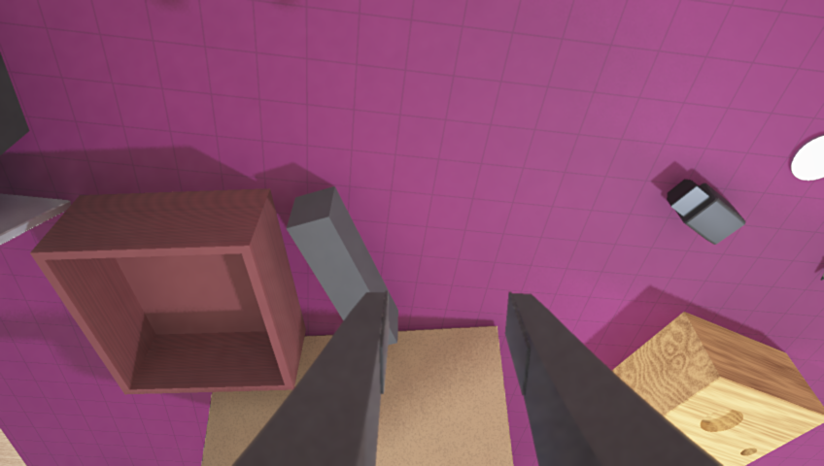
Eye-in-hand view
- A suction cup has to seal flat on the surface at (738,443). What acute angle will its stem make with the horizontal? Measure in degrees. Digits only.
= 90
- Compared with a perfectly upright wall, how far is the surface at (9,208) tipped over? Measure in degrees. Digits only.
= 19
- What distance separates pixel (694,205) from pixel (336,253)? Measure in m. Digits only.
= 0.170
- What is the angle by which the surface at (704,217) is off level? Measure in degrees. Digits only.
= 0
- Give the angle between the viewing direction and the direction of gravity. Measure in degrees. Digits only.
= 39
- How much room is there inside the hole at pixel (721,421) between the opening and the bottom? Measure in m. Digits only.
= 0.006
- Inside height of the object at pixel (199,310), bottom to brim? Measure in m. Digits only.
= 0.038
